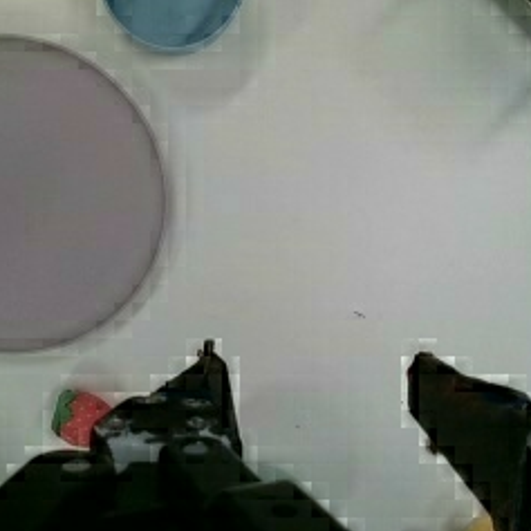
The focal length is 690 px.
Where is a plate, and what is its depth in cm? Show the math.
Location: (5, 193)
Edges: (7, 36), (7, 350)
Span in the image = 350 - 36 = 314 px
Actual span ~ 22.9 cm
Distance from the camera = focal length * actual span / span in the image = 690 * 22.9 / 314 = 50.3 cm
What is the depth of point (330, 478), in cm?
53.8
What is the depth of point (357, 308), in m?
0.542
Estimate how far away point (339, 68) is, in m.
0.532
